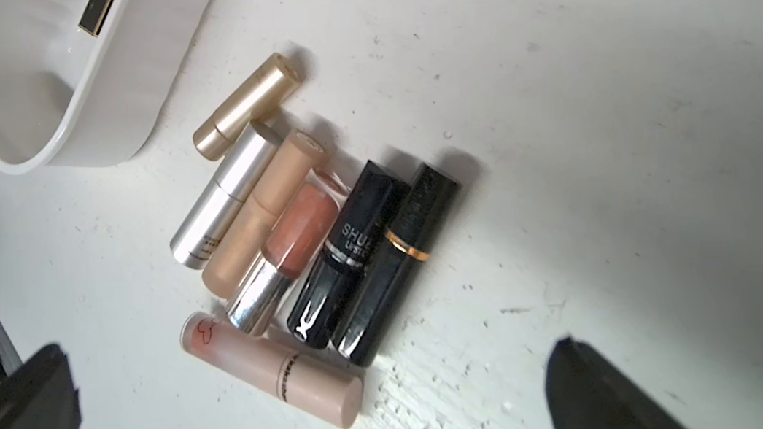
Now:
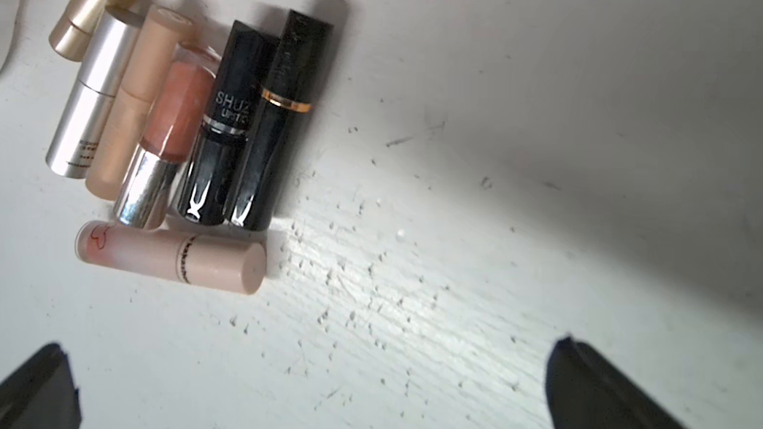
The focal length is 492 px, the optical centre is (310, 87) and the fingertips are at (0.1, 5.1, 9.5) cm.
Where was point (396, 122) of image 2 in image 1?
[513, 290]
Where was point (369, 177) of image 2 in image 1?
[479, 339]
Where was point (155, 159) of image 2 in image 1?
[272, 270]
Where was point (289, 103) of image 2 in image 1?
[409, 248]
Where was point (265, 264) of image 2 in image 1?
[361, 400]
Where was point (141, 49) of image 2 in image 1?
[276, 165]
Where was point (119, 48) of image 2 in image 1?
[256, 160]
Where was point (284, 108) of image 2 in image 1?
[405, 253]
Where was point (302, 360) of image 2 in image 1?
out of view
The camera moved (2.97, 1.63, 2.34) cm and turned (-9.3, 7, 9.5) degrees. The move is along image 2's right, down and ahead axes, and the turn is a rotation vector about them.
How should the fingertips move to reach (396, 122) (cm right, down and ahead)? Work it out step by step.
In image 1: (513, 290)
Lens distortion: small
With the camera's turn undone = (513, 290) rotated by (9.3, -7, -9.5) degrees = (460, 168)
Shift in x = 460 - 396 = 64 px
Pixels from centre = 460 - 310 = 150 px
Depth = (focal length * move right - pixels from centre * move ahead) / shift = (492 * 2.97 - 150 * 2.34) / 64 = (1461.24 - 351) / 64 = 1110.24 / 64 = 17.3 cm
Right of the camera = (x - centre x) * depth / focal length = (396 - 310) * 17.3 / 492 = 3.0 cm
Down from the camera = (y - centre y) * depth / focal length = (122 - 87) * 17.3 / 492 = 1.2 cm
Offset = (right, down, depth) - fingertips = (3.0, 1.2, 17.3) - (0.1, 5.1, 9.5) = (2.9, -3.9, 7.8) cm
If I closed now, would that point be between the fingertips? no
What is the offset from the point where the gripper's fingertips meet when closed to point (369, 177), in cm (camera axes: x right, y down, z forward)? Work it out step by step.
In image 1: (479, 339)
Lens distortion: small
With the camera's turn undone = (479, 339) rotated by (9.3, -7, -9.5) degrees = (435, 216)
Shift in x = 435 - 369 = 66 px
Pixels from centre = 435 - 310 = 125 px
Depth = (focal length * move right - pixels from centre * move ahead) / shift = (492 * 2.97 - 125 * 2.34) / 66 = (1461.24 - 292.5) / 66 = 1168.74 / 66 = 17.7 cm
Right of the camera: about 2.1 cm
Down from the camera: about 3.0 cm
Offset = (right, down, depth) - fingertips = (2.1, 3.0, 17.7) - (0.1, 5.1, 9.5) = (2.0, -2.1, 8.2) cm
If I closed now, would that point be between the fingertips? no
